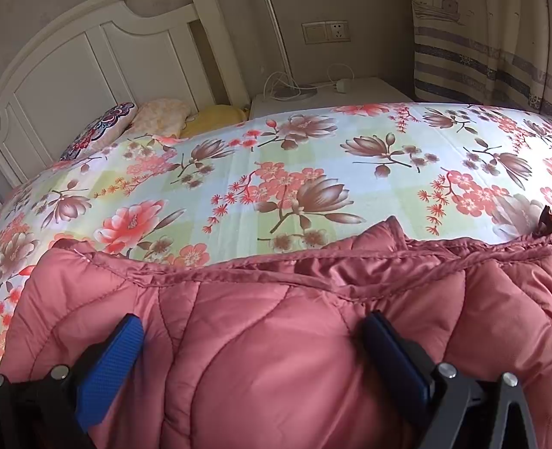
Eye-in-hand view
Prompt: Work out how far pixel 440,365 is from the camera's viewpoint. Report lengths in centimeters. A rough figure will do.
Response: Roughly 7 cm from the viewpoint.

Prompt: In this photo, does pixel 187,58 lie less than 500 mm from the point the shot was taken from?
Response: No

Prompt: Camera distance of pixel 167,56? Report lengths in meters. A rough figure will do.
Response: Depth: 0.80 m.

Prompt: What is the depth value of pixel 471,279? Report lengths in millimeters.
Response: The camera is 106 mm from pixel 471,279.

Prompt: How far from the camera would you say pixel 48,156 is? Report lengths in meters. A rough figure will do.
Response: Its depth is about 1.02 m.

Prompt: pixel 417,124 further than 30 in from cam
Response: No

